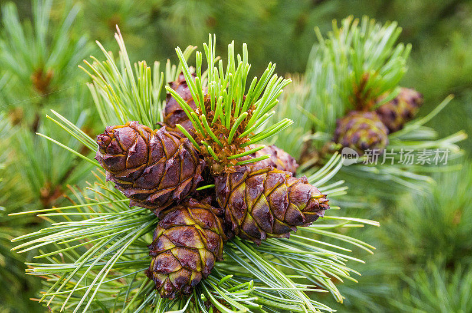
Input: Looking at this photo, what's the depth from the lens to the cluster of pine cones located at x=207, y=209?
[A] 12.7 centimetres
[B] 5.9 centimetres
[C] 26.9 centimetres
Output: C
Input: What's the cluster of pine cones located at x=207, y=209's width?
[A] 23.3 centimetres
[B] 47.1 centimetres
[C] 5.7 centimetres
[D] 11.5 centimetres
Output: D
